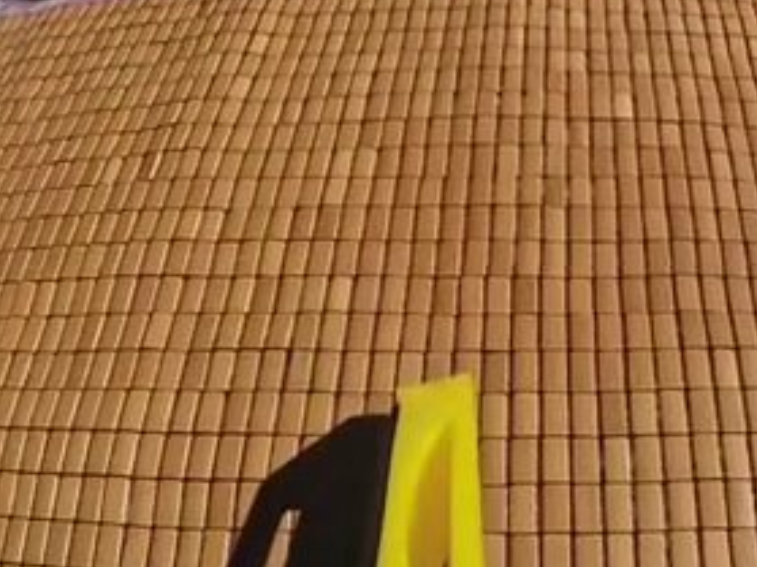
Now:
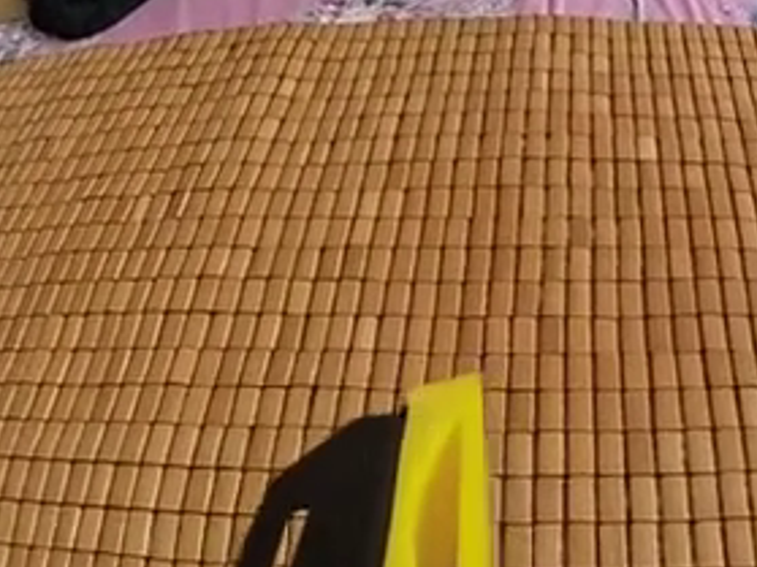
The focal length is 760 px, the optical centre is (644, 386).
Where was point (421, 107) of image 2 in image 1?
[396, 64]
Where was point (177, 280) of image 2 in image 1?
[150, 243]
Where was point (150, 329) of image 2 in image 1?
[124, 294]
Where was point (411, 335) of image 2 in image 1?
[385, 295]
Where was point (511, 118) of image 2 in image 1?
[486, 75]
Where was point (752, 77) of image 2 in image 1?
[731, 33]
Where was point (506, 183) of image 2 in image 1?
[480, 141]
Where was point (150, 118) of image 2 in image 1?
[121, 77]
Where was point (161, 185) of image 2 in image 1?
[132, 146]
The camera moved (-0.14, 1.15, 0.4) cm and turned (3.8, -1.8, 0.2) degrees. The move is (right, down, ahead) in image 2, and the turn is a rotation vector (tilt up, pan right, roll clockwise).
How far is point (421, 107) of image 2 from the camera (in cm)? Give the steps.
Same point in image 1: (396, 64)
Lens distortion: too large to triangulate
Depth ≈ 89.4 cm
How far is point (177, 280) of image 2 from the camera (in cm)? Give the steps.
Same point in image 1: (150, 243)
Lens distortion: too large to triangulate
Depth ≈ 72.4 cm
